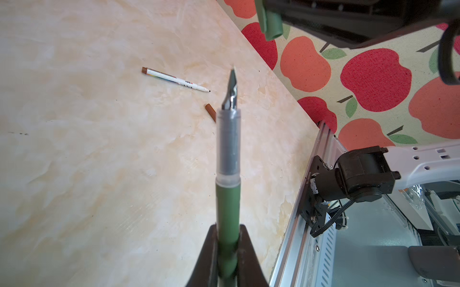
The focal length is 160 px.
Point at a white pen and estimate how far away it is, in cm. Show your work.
Position in the image: (147, 71)
Opposite edges: (142, 69), (209, 90)
Apparent span = √((209 - 142)² + (90 - 69)²) = 70 px
Actual span ≈ 12.9 cm
Depth = focal length × actual span / apparent span = 160 × 12.9 / 70 = 29.5 cm
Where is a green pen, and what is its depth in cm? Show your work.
Position in the image: (229, 114)
Opposite edges: (216, 176), (239, 176)
Apparent span = 239 - 216 = 23 px
Actual span ≈ 1.0 cm
Depth = focal length × actual span / apparent span = 160 × 1.0 / 23 = 7.0 cm
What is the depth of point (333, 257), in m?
0.340
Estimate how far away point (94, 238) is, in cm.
16.9
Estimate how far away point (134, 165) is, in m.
0.217
